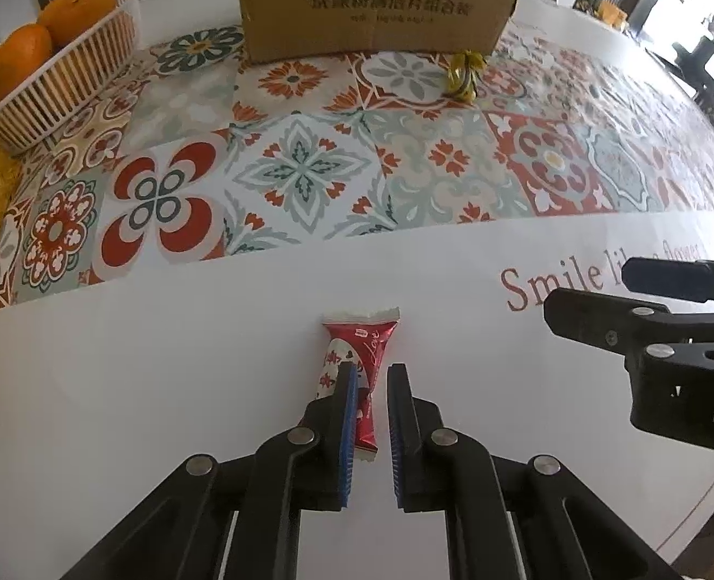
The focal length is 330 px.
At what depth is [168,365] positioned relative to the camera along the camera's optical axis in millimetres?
141

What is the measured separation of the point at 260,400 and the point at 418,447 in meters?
0.088

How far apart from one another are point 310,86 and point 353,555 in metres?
0.291

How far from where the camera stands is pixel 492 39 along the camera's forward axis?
23.1cm

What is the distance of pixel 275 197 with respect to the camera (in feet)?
0.581

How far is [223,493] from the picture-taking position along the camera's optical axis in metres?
0.063

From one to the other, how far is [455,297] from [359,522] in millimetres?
119

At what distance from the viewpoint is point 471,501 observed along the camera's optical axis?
0.053 meters

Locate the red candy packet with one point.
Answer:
[362,371]

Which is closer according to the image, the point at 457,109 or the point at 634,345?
the point at 634,345

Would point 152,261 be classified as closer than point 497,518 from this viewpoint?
No

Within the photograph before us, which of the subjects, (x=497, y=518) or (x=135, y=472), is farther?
(x=135, y=472)

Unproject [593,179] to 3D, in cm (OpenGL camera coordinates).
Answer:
(19.0, 9.0, -20.8)

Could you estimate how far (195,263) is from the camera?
0.525ft

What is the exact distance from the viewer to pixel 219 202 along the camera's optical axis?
0.174m

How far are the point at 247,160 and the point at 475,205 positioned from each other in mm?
141

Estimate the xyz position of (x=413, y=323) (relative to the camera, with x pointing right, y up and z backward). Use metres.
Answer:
(0.027, -0.016, -0.157)

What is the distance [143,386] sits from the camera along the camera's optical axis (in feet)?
0.445
